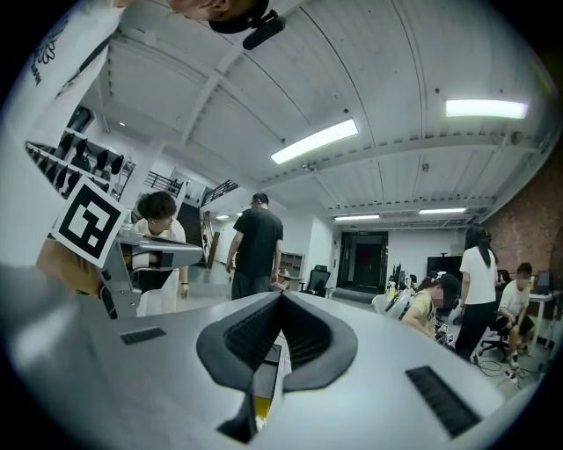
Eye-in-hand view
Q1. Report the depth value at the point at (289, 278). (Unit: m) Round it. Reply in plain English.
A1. Measured from the camera, the point at (289, 278) is 2.86 m away.

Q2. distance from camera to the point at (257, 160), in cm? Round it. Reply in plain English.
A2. In camera coordinates, the point at (257, 160) has a depth of 245 cm.

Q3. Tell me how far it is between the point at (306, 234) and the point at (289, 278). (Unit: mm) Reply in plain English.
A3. The vector from the point at (306, 234) to the point at (289, 278) has a length of 1158 mm.

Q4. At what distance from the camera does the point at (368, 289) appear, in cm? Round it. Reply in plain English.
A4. The point at (368, 289) lies at roughly 391 cm from the camera.

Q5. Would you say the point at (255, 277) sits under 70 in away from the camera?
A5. yes

